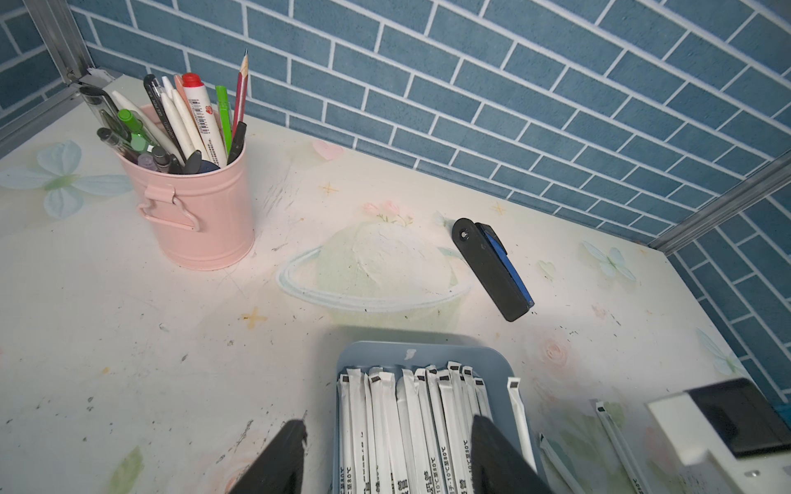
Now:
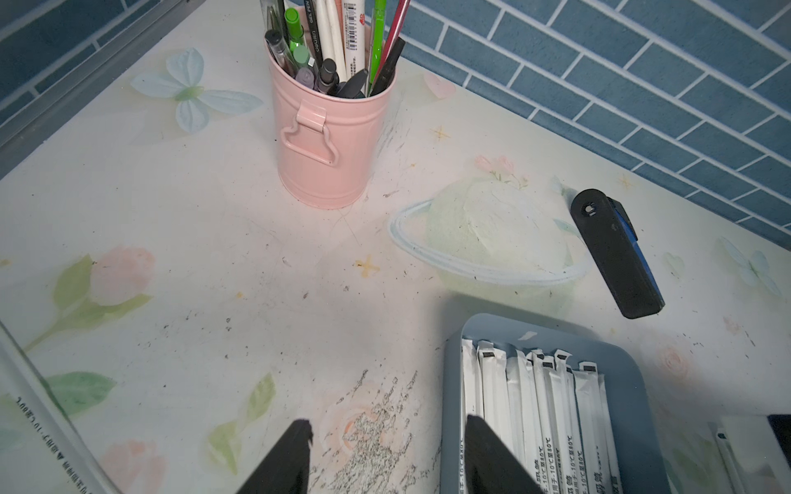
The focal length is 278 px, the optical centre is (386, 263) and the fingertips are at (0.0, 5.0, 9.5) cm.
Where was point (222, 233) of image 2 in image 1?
[89, 311]
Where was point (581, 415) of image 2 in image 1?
[470, 419]
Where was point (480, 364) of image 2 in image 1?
[370, 390]
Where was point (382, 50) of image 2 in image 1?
[231, 131]
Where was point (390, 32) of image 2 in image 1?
[235, 117]
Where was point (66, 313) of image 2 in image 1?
out of view
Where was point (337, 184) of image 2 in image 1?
[213, 246]
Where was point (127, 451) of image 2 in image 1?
out of view
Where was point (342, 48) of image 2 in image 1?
[198, 133]
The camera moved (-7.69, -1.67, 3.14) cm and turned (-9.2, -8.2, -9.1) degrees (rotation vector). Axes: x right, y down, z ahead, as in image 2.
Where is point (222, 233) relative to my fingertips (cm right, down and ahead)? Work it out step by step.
Match in image 1: (89, 311)
Lens distortion: small
Without the rotation = (89, 311) rotated by (9.2, 8.2, 9.1) degrees = (164, 224)
Shift in x = 164 − 222 = -58 px
Pixels from centre = 164 − 386 = -222 px
Depth = (focal length × move right − pixels from centre × move ahead) ÷ shift = (278 × (-7.69) − (-222) × 3.14) ÷ (-58) = (-2137.82 − (-697.08)) ÷ (-58) = -1440.74 ÷ (-58) = 24.8 cm
Right of the camera = (x − centre x) × depth ÷ focal length = (222 − 386) × 24.8 ÷ 278 = -14.6 cm
Down from the camera = (y − centre y) × depth ÷ focal length = (233 − 263) × 24.8 ÷ 278 = -2.7 cm
From the fingertips = (right, down, depth) − fingertips = (-14.6, -2.7, 24.8) − (0.0, 5.0, 9.5) = (-14.6, -7.7, 15.3) cm
Is that point where the fingertips would close? no
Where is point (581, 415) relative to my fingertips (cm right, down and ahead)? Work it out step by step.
Match in image 1: (470, 419)
Lens distortion: small
Without the rotation = (470, 419) rotated by (9.2, 8.2, 9.1) degrees = (485, 384)
Shift in x = 485 − 581 = -96 px
Pixels from centre = 485 − 386 = 99 px
Depth = (focal length × move right − pixels from centre × move ahead) ÷ shift = (278 × (-7.69) − 99 × 3.14) ÷ (-96) = (-2137.82 − 310.86) ÷ (-96) = -2448.68 ÷ (-96) = 25.5 cm
Right of the camera ≈ 18.0 cm
Down from the camera ≈ 13.1 cm
From the fingertips = (right, down, depth) − fingertips = (18.0, 13.1, 25.5) − (0.0, 5.0, 9.5) = (18.0, 8.1, 16.0) cm
Is that point where the fingertips would close? no
